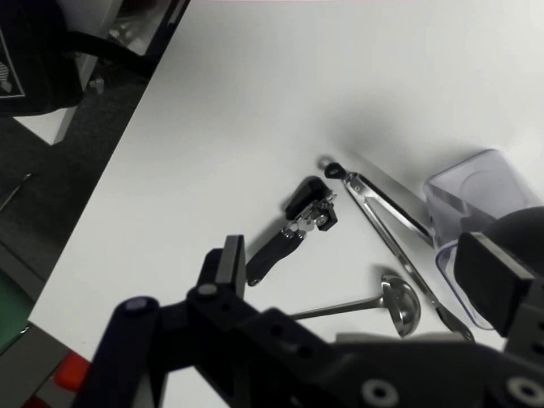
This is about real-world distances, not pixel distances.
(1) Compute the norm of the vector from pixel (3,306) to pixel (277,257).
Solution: 124.0 cm
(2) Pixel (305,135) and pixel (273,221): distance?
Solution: 14.1 cm
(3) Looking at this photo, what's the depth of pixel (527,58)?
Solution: 41.1 cm
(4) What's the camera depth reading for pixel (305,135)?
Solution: 50.5 cm
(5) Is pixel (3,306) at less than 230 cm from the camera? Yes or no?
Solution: yes
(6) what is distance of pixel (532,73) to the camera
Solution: 41.5 cm
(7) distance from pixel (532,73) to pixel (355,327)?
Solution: 42.7 cm
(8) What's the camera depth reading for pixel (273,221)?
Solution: 57.3 cm
